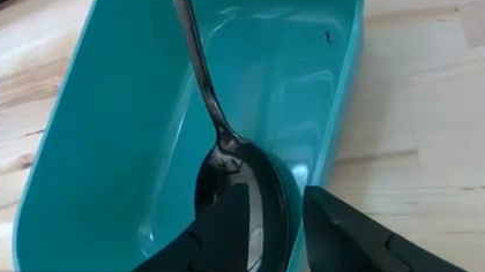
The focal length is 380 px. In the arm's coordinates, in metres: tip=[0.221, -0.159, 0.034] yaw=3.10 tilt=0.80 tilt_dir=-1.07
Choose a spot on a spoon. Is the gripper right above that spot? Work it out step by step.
Spoon: at (236, 163)
Going straight down, the gripper lands at: (325, 214)
Error right in the picture ≈ -0.029 m
Error up in the picture ≈ 0.020 m
Picture right, in the arm's axes = (cos(yaw), sin(yaw)) = (cos(3.10), sin(3.10)) = (-0.999, 0.042)
Picture up, in the arm's axes = (-sin(yaw), cos(yaw)) = (-0.042, -0.999)
Move = error right × picture right + error up × picture up = -0.029 × (-0.999, 0.042) + 0.020 × (-0.042, -0.999) = (0.028, -0.021) m
Target = tip + move = (0.221, -0.159) + (0.028, -0.021) = (0.249, -0.180) m
Distance to move = √(0.028² + (-0.021)²) = 0.035 m
Lined up (within 0.02 m)? 0.035 ≥ 0.02, so no
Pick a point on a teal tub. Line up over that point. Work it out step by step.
Teal tub: at (107, 199)
Going straight down, the gripper lands at: (325, 214)
Error right in the picture ≈ -0.089 m
Error up in the picture ≈ 0.008 m
Picture right, in the arm's axes = (cos(yaw), sin(yaw)) = (cos(3.10), sin(3.10)) = (-0.999, 0.042)
Picture up, in the arm's axes = (-sin(yaw), cos(yaw)) = (-0.042, -0.999)
Move = error right × picture right + error up × picture up = -0.089 × (-0.999, 0.042) + 0.008 × (-0.042, -0.999) = (0.089, -0.012) m
Target = tip + move = (0.221, -0.159) + (0.089, -0.012) = (0.310, -0.171) m
Distance to move = √(0.089² + (-0.012)²) = 0.090 m
Lined up already (within 0.02 m)? 0.090 ≥ 0.02, so no
